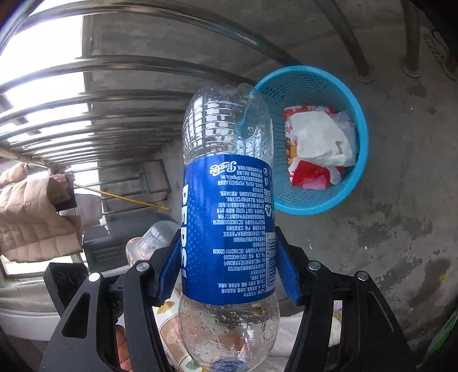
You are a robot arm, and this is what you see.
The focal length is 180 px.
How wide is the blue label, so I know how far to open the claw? 2.0 inches.
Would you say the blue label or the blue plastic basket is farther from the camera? The blue plastic basket.
